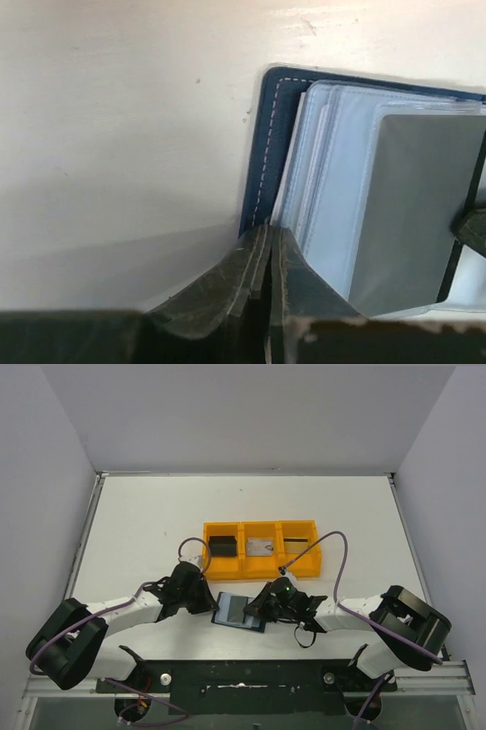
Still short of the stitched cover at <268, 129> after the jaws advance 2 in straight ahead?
No.
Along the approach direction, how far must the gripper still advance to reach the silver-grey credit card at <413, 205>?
Around 0.9 in.
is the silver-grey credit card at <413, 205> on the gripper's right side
Yes.
